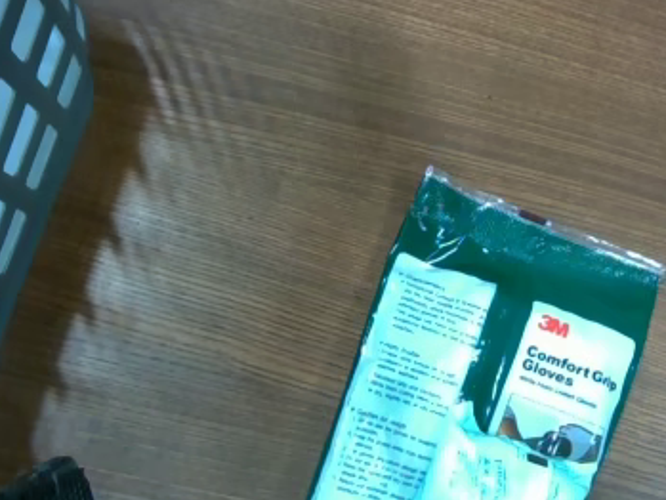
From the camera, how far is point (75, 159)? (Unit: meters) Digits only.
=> 0.321
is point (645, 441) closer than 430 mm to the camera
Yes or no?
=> yes
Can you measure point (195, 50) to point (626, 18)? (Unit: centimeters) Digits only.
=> 23.6
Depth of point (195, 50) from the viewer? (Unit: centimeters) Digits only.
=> 32.9
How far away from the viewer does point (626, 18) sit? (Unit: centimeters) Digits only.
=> 33.4
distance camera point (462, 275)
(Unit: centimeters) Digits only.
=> 29.6
